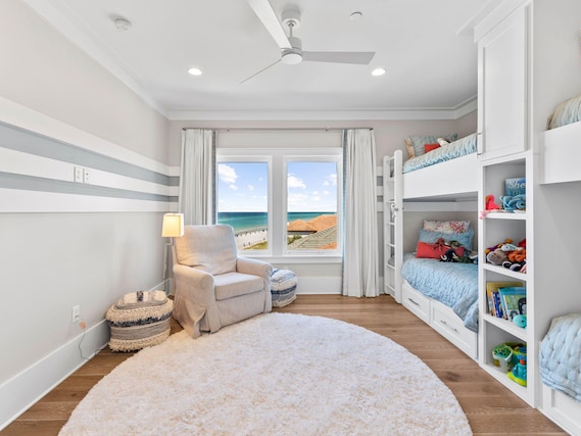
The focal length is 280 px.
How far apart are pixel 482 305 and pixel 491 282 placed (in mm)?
185

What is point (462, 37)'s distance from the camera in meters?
2.28

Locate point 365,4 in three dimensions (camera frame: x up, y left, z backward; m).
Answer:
(1.44, -0.50, -1.89)

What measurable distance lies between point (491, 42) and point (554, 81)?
1.74ft

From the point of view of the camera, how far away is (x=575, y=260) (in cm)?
168

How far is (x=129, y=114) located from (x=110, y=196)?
92 centimetres

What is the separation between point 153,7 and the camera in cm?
190

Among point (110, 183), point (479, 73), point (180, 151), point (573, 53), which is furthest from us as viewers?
point (180, 151)

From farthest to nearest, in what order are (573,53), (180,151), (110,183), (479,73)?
(180,151), (110,183), (479,73), (573,53)

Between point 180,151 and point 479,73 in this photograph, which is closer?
point 479,73

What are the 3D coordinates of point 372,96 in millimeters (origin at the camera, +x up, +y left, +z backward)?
(1476, -991, -3400)

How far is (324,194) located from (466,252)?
6.21 feet

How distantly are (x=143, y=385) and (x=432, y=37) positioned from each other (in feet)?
11.0

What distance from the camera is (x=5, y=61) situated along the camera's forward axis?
1.53 meters

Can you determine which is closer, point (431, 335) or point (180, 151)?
point (431, 335)

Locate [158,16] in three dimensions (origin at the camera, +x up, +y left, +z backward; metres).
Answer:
(1.45, 0.95, -1.99)

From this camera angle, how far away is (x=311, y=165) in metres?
4.02

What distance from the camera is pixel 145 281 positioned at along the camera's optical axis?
318 cm

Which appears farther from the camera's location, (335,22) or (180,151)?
(180,151)

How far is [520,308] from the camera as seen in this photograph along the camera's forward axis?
189 cm

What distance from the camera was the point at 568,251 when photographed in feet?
5.49

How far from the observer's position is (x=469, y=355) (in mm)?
2244

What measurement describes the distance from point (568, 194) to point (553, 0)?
1.15 meters
